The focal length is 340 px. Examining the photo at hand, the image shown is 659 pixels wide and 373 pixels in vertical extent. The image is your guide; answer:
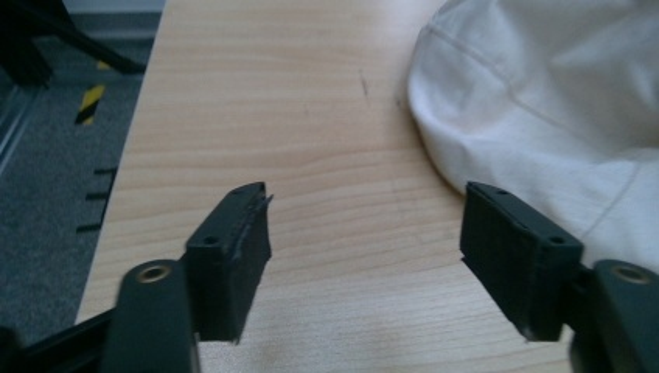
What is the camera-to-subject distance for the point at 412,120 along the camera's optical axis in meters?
0.220

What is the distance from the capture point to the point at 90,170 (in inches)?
30.28

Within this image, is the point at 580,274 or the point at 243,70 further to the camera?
the point at 243,70

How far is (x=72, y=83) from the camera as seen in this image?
3.077ft

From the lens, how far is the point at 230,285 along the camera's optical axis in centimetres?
6.9

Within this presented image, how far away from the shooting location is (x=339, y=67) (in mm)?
248

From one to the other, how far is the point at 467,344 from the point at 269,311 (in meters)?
0.083

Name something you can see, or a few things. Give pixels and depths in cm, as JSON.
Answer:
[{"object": "white cloth cap", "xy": [560, 100], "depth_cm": 19.4}]

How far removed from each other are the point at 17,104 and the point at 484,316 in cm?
117.4

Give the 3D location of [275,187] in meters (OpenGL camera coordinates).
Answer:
(-0.029, 0.000, -0.180)

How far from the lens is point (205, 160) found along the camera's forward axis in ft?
0.613

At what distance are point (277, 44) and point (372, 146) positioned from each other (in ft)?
0.407

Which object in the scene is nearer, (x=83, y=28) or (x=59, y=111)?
(x=59, y=111)

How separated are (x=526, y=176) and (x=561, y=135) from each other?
49 mm

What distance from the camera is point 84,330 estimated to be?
2.43 inches

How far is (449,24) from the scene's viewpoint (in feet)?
0.681

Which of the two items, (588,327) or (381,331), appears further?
(381,331)

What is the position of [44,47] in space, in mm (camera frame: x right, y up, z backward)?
(-873, 426, -1024)
